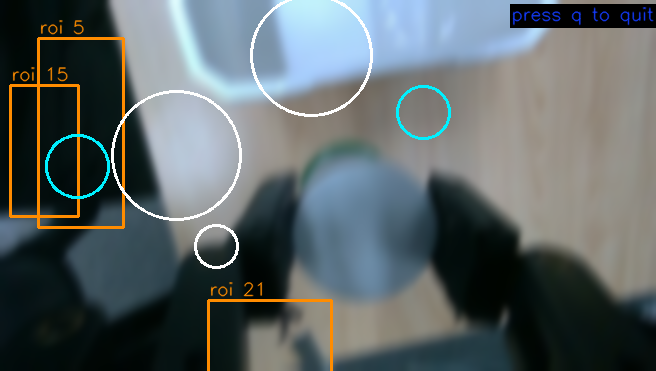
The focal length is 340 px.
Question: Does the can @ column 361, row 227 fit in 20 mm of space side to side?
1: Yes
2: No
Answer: 2: No

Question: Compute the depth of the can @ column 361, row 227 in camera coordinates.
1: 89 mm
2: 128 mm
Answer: 1: 89 mm

